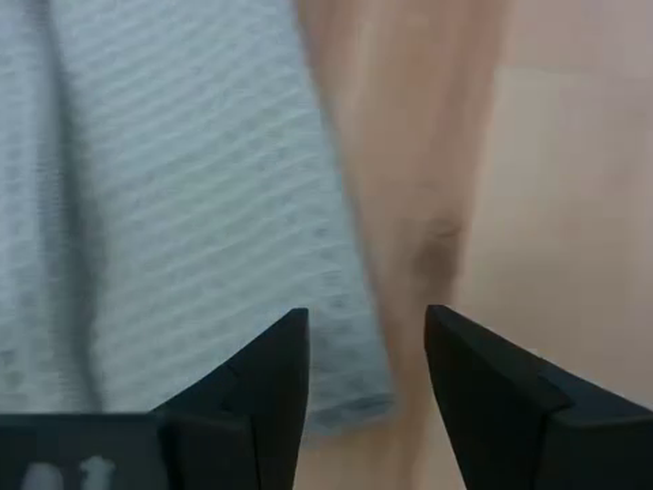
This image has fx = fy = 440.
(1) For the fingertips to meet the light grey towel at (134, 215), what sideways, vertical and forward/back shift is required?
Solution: Relative to the jaws and in their own frame, the light grey towel is 7.3 cm to the left, 1.6 cm up and 4.3 cm forward.
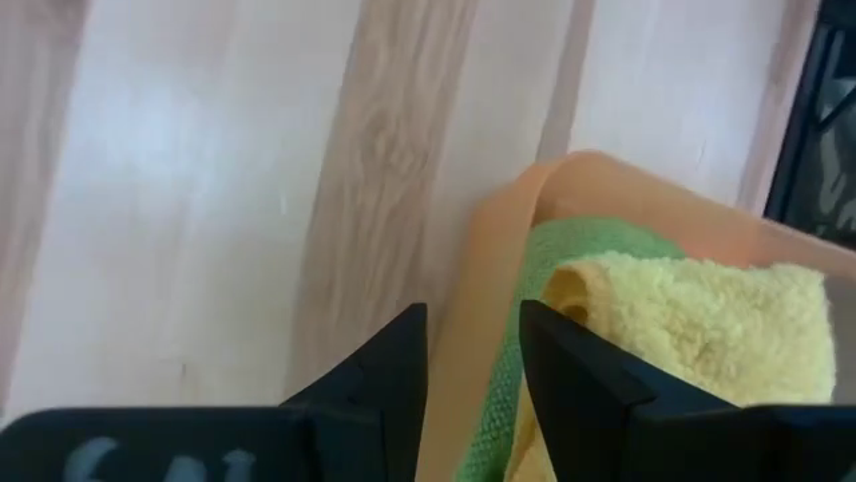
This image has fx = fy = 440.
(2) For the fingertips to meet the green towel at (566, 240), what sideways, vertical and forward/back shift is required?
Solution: Relative to the jaws and in their own frame, the green towel at (566, 240) is 3.7 cm to the right, 0.5 cm up and 4.9 cm forward.
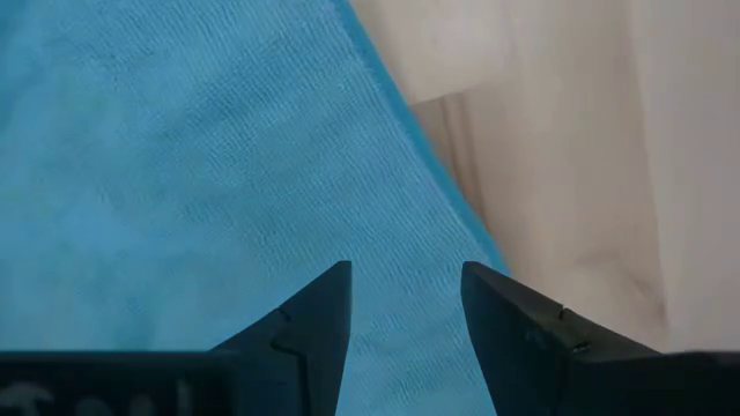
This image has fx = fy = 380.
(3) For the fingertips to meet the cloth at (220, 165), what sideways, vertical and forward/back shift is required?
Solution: Relative to the jaws and in their own frame, the cloth is 6.6 cm to the left, 2.3 cm up and 3.8 cm forward.
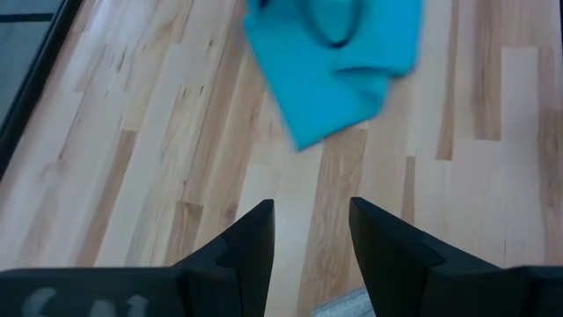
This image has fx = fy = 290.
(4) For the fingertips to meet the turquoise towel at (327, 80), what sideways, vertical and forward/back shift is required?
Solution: Relative to the jaws and in their own frame, the turquoise towel is 4.3 cm to the right, 2.9 cm up and 26.9 cm forward.
